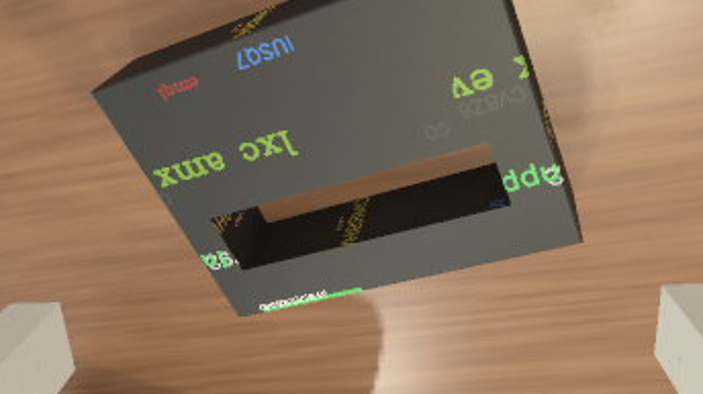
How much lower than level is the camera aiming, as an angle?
54°
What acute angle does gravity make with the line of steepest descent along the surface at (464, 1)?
90°
